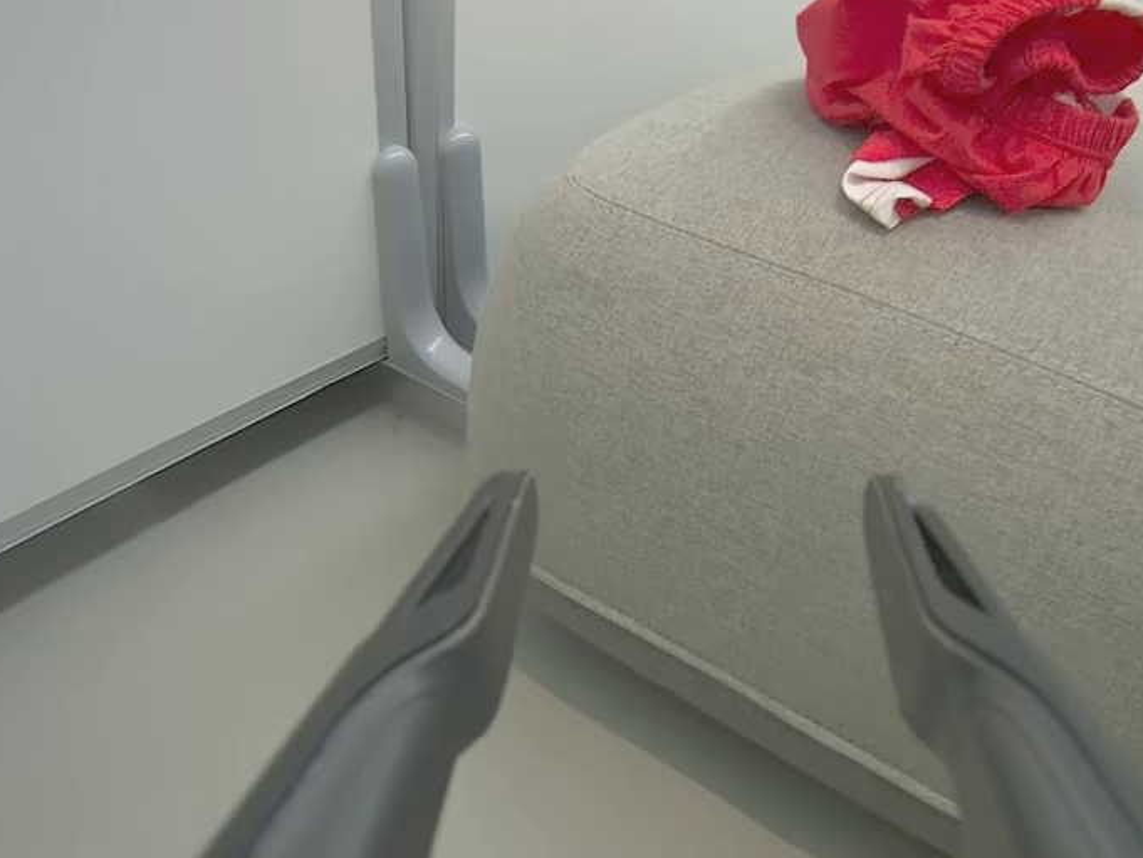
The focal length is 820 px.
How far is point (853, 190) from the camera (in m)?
0.348
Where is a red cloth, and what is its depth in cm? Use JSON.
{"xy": [969, 47], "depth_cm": 31.5}
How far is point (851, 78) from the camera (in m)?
0.378
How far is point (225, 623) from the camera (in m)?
0.539
